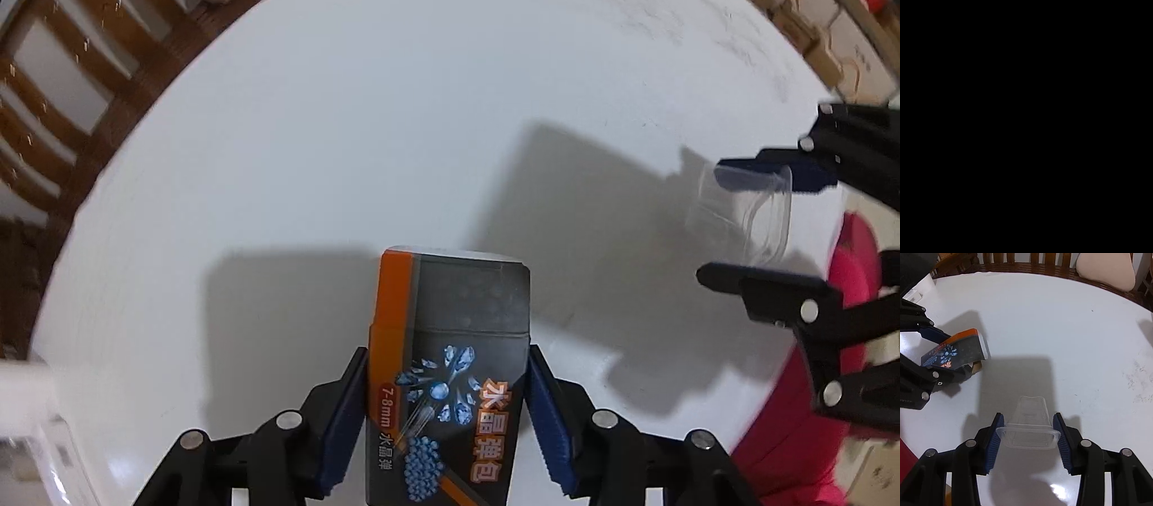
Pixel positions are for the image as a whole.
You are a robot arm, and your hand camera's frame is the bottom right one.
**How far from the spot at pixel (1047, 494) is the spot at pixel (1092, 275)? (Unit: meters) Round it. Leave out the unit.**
1.05

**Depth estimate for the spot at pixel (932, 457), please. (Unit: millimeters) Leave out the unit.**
58

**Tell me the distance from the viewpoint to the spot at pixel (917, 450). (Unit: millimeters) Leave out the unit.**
146

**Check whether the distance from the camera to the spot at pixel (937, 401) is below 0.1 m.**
No

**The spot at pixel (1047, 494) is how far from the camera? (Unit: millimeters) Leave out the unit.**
118

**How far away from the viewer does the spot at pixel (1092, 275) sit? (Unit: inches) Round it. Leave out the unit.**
26

